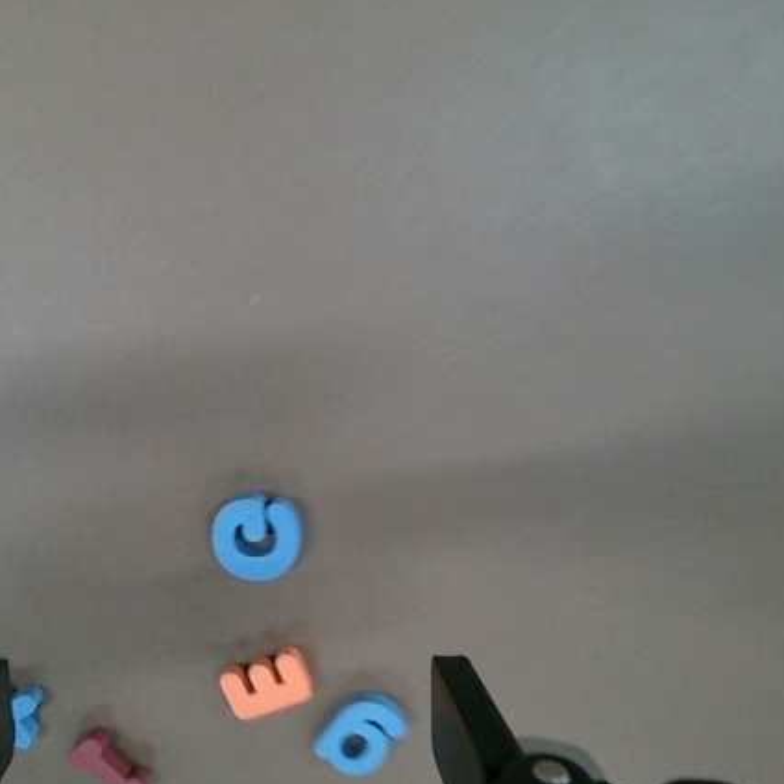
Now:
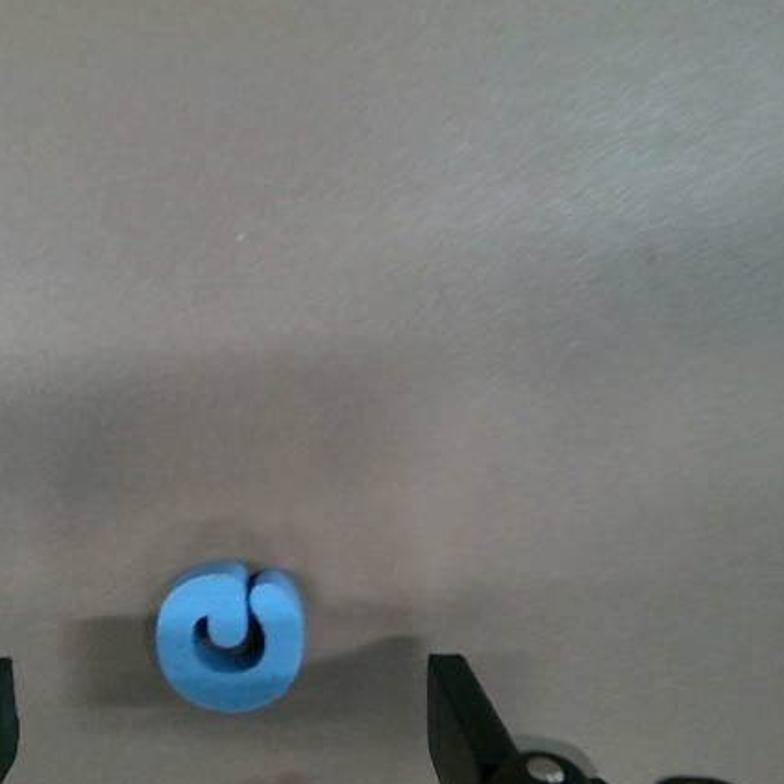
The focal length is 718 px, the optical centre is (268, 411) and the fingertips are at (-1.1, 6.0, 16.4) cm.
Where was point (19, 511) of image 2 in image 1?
[101, 457]
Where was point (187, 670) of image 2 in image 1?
[230, 555]
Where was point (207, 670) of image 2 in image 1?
[242, 555]
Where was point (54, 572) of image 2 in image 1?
[132, 497]
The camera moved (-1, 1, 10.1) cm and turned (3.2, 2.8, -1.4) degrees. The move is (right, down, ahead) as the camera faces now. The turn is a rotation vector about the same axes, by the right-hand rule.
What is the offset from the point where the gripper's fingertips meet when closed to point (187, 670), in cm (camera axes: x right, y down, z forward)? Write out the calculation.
Same point in image 1: (230, 555)
Lens distortion: small
With the camera's turn undone = (230, 555) rotated by (-3.2, -2.8, 1.4) degrees = (190, 596)
Parallax in y = 596 - 670 = -74 px
Pixels from centre = 596 - 411 = 185 px
Depth = (focal length * move down - pixels from centre * move ahead) / parallax = (718 * 1 - 185 * 10.1) / (-74) = (718 - 1868.5) / (-74) = -1150.5 / (-74) = 15.5 cm
Right of the camera = (x - centre x) * depth / focal length = (187 - 268) * 15.5 / 718 = -1.7 cm
Down from the camera = (y - centre y) * depth / focal length = (670 - 411) * 15.5 / 718 = 5.6 cm
From the fingertips = (right, down, depth) - fingertips = (-1.7, 5.6, 15.5) - (-1.1, 6.0, 16.4) = (-0.6, -0.4, -0.9) cm
Between the fingers? yes
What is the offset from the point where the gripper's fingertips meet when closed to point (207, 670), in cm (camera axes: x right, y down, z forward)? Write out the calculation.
Same point in image 1: (242, 555)
Lens distortion: small
With the camera's turn undone = (242, 555) rotated by (-3.2, -2.8, 1.4) degrees = (202, 597)
Parallax in y = 597 - 670 = -73 px
Pixels from centre = 597 - 411 = 186 px
Depth = (focal length * move down - pixels from centre * move ahead) / parallax = (718 * 1 - 186 * 10.1) / (-73) = (718 - 1878.6) / (-73) = -1160.6 / (-73) = 15.9 cm
Right of the camera = (x - centre x) * depth / focal length = (207 - 268) * 15.9 / 718 = -1.4 cm
Down from the camera = (y - centre y) * depth / focal length = (670 - 411) * 15.9 / 718 = 5.7 cm
From the fingertips = (right, down, depth) - fingertips = (-1.4, 5.7, 15.9) - (-1.1, 6.0, 16.4) = (-0.3, -0.3, -0.5) cm
Between the fingers? yes
